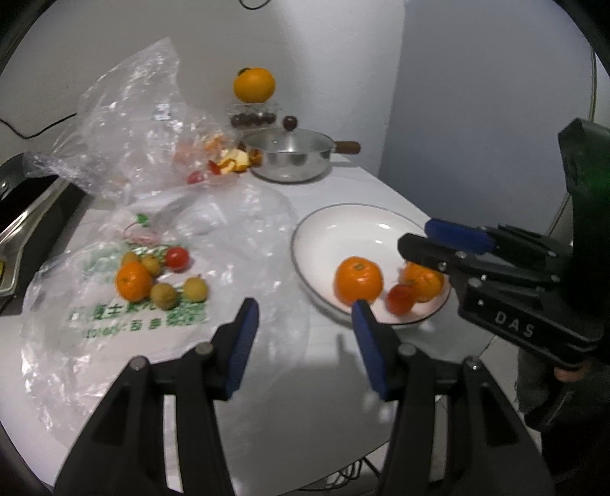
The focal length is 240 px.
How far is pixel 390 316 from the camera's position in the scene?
20.2cm

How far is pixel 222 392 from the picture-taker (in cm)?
6.4

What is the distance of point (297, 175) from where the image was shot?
38.3 cm

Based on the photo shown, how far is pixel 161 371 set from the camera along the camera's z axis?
0.218 ft

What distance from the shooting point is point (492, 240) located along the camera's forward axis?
0.129m

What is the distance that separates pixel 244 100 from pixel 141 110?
0.267 metres

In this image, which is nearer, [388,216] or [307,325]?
[307,325]

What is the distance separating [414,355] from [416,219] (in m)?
0.327

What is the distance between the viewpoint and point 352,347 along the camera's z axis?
18.5cm

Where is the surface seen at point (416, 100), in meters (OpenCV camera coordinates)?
(0.279, -0.360, 0.443)

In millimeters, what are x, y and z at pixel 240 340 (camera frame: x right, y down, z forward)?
(-26, 39, 89)

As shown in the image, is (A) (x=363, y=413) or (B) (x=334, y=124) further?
(B) (x=334, y=124)

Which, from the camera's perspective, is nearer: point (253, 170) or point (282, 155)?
point (282, 155)

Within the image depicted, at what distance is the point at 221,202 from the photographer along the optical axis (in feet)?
0.718

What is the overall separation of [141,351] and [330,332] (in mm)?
173

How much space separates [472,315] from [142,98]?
0.430m

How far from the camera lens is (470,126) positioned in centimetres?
37.1

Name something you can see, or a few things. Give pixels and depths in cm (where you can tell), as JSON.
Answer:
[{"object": "small blurred red tomato", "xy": [400, 300], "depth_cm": 19.4}, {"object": "flat printed plastic bag", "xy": [114, 324], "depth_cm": 16.7}, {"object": "crumpled clear bag", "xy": [134, 126]}, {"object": "big orange", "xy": [254, 85], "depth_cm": 41.4}, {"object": "lidded steel pot", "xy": [290, 153], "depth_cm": 35.2}, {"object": "dark pan", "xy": [23, 214]}]
